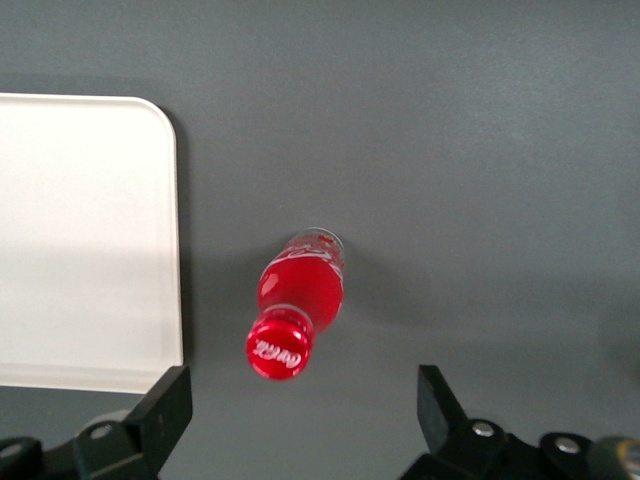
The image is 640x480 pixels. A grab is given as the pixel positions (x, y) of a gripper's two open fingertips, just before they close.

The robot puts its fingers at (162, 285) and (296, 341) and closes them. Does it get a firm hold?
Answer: No

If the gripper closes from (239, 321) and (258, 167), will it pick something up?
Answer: No

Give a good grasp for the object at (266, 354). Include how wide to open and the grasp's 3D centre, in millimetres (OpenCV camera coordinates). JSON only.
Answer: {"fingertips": [[239, 307], [334, 340]], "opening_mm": 50, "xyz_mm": [-18, 41, 191]}

